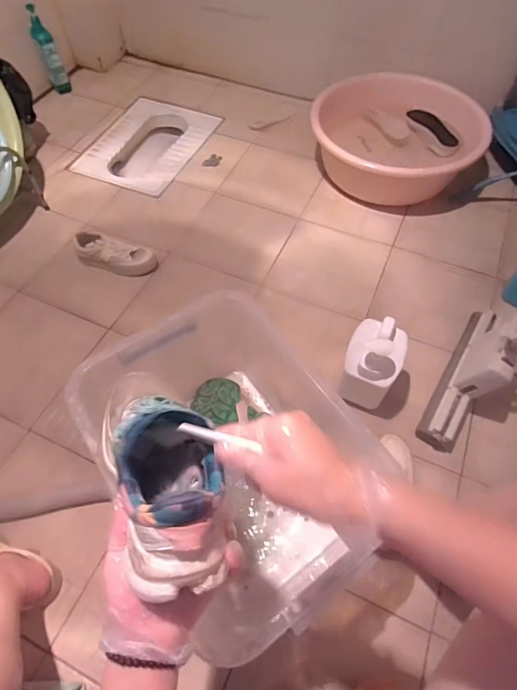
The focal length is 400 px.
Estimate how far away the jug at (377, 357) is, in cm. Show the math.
Edge pixels: (388, 316), (362, 407)
Actual size ≈ 20.7 cm
Size in pixels = √((388 - 362)² + (407 - 316)²) = 95 px
Depth = focal length · actual size / size in pixels = 400 · 20.7 / 95 = 87.2 cm
